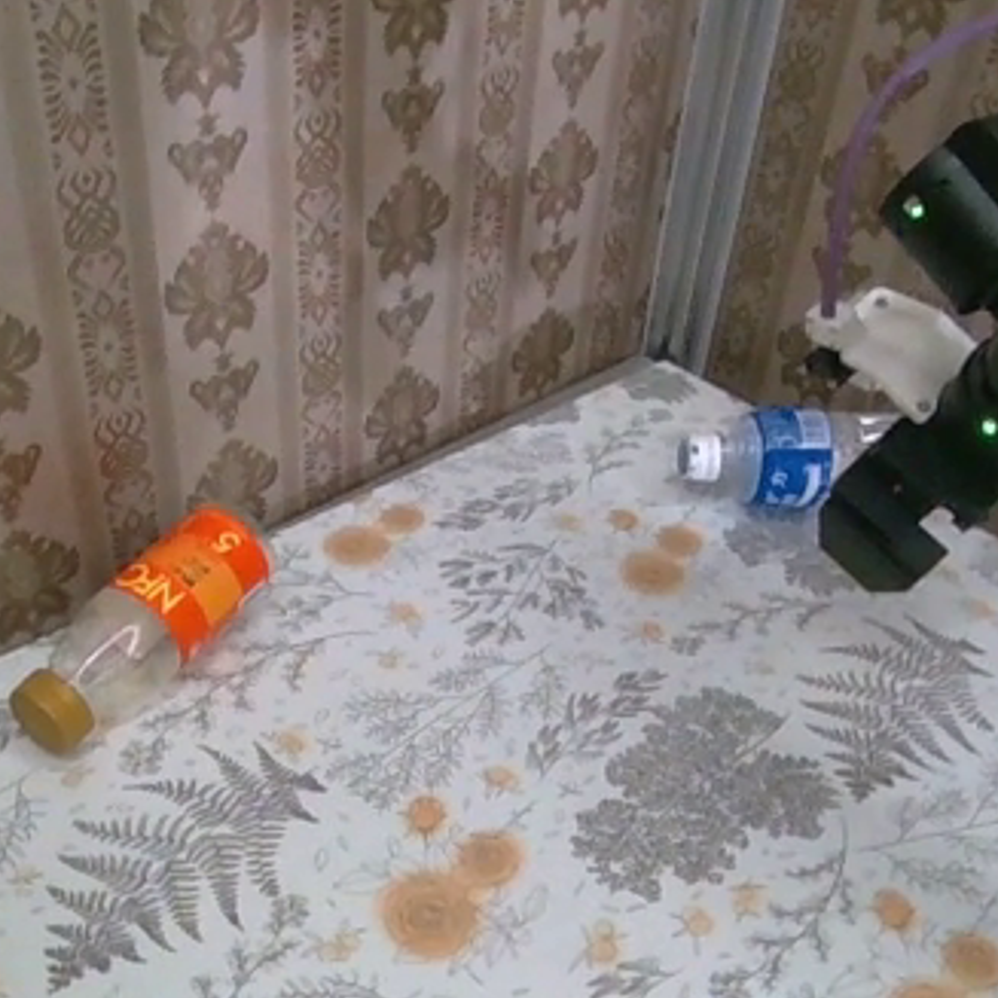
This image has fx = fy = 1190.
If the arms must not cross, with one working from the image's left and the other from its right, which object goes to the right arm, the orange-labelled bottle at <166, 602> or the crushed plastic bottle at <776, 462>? the crushed plastic bottle
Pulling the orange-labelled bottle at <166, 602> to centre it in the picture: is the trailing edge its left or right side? left
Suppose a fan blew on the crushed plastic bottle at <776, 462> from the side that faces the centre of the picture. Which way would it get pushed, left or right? right
